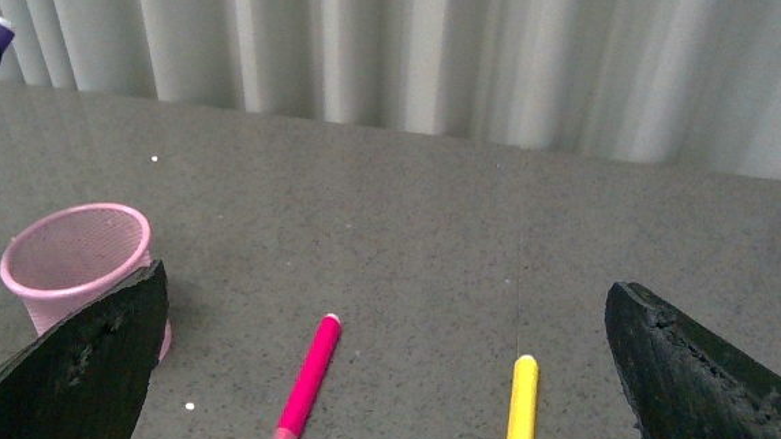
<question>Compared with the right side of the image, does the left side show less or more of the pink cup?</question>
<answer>more</answer>
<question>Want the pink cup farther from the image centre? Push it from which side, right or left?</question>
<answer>right</answer>
